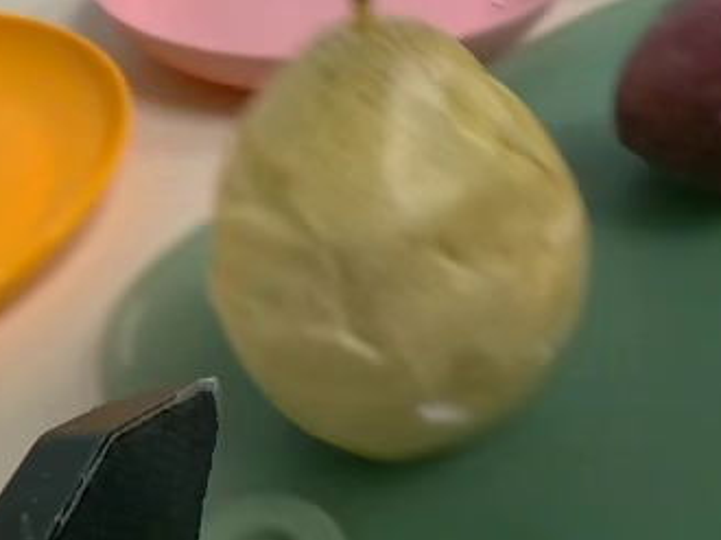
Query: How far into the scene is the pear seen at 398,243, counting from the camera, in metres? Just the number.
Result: 0.139
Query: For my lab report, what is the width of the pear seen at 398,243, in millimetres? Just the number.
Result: 74
